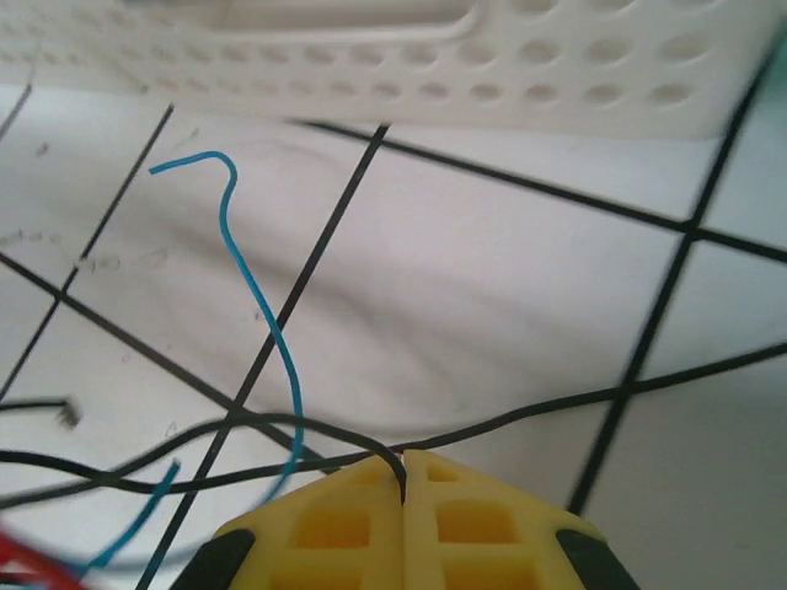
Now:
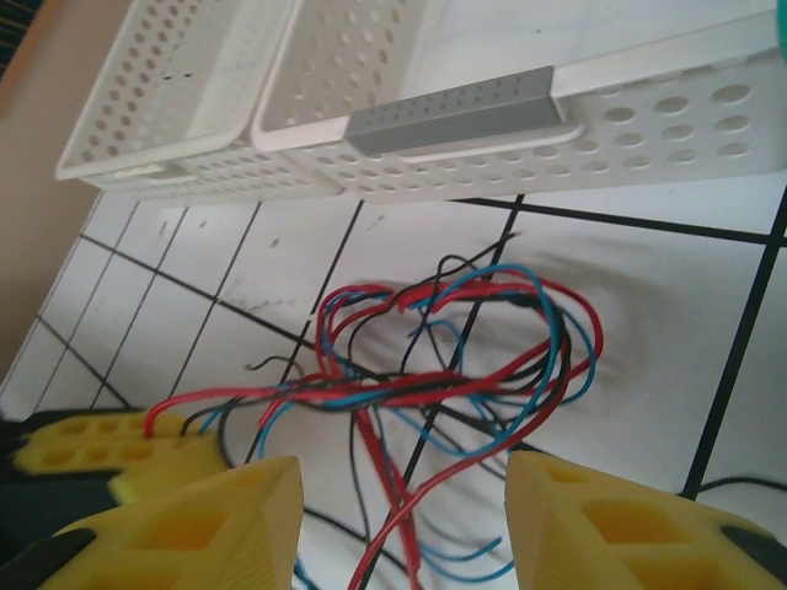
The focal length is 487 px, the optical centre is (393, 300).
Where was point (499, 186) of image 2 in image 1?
[353, 106]
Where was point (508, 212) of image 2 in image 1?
[363, 148]
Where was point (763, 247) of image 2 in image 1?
[676, 238]
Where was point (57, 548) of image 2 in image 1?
on the gripper
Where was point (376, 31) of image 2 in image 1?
out of view
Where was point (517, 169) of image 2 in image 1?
[378, 79]
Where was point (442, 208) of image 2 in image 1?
[278, 131]
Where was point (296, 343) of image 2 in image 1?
[54, 300]
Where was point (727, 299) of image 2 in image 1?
[627, 301]
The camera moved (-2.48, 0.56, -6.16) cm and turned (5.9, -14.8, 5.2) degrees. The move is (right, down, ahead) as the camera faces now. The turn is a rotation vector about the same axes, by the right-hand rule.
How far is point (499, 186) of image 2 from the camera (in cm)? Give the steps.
Same point in image 1: (353, 106)
Lens distortion: small
With the camera's turn undone = (353, 106) rotated by (-5.9, 14.8, -5.2) degrees = (464, 160)
Disparity in x = 464 - 499 = -35 px
Pixels from centre = 464 - 393 = 71 px
Depth = (focal length × move right - pixels from centre × move ahead) / disparity = (487 × (-2.48) - 71 × (-6.16)) / (-35) = (-1207.76 - (-437.36)) / (-35) = -770.4 / (-35) = 22.0 cm
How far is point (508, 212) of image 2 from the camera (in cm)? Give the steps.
Same point in image 1: (363, 148)
Lens distortion: small
With the camera's turn undone = (363, 148) rotated by (-5.9, 14.8, -5.2) degrees = (478, 198)
Disparity in x = 478 - 508 = -30 px
Pixels from centre = 478 - 393 = 85 px
Depth = (focal length × move right - pixels from centre × move ahead) / disparity = (487 × (-2.48) - 85 × (-6.16)) / (-30) = (-1207.76 - (-523.6)) / (-30) = -684.16 / (-30) = 22.8 cm
